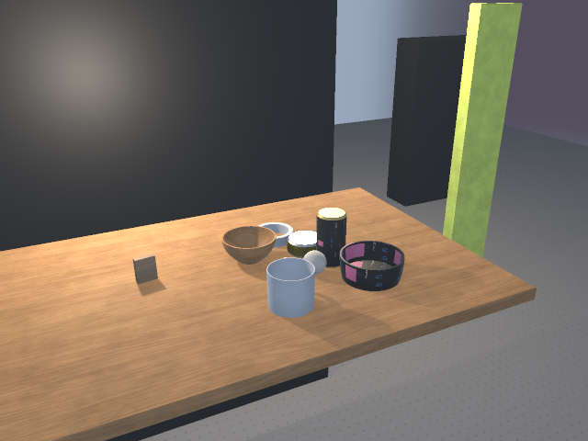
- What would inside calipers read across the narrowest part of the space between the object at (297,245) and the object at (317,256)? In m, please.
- 0.041 m
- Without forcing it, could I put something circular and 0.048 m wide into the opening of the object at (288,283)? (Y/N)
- Y
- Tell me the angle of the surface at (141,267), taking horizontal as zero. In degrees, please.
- 90 degrees
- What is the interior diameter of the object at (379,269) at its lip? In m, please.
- 0.129 m
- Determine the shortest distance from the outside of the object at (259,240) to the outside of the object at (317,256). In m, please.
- 0.076 m
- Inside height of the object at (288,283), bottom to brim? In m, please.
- 0.077 m
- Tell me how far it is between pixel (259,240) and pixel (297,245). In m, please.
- 0.097 m
